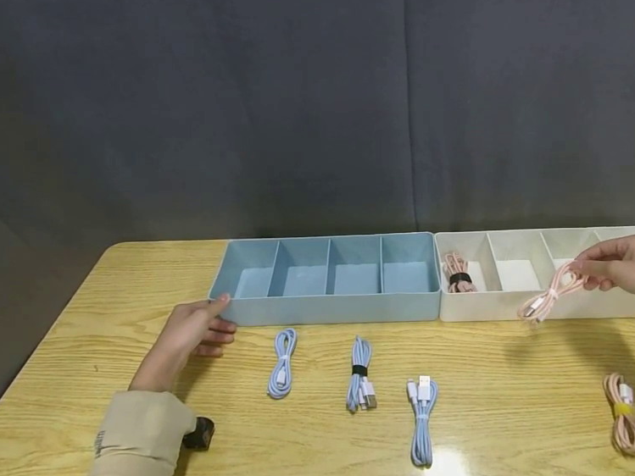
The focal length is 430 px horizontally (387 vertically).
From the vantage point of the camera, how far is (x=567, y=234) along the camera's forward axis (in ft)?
1.756

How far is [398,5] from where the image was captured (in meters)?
0.425

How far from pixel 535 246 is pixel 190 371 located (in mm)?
483

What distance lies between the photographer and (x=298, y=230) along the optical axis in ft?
2.214

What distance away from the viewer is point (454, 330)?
0.522m

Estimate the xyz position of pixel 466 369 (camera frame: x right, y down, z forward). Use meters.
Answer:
(0.174, 0.170, 0.478)

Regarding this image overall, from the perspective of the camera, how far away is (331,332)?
550 millimetres

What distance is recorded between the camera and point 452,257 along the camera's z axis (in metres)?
0.562

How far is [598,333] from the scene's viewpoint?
480mm

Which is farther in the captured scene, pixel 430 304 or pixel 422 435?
pixel 430 304

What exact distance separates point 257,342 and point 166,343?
12.7cm

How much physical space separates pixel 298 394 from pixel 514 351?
26.1cm

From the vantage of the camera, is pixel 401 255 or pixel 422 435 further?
pixel 401 255

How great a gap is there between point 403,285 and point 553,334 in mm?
200

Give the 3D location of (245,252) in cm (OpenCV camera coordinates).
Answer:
(-10.2, 2.4, 63.4)

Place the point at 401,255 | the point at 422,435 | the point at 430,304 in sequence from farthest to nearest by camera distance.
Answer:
the point at 401,255, the point at 430,304, the point at 422,435

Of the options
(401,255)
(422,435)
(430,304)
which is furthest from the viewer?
(401,255)

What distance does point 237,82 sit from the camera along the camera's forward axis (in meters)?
0.519

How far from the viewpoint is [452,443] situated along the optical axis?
427 mm

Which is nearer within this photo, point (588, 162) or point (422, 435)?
point (422, 435)

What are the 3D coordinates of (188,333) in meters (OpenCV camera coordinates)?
(-0.136, 0.112, 0.475)

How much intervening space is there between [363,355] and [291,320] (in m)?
0.115

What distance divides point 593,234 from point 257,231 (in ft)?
1.596
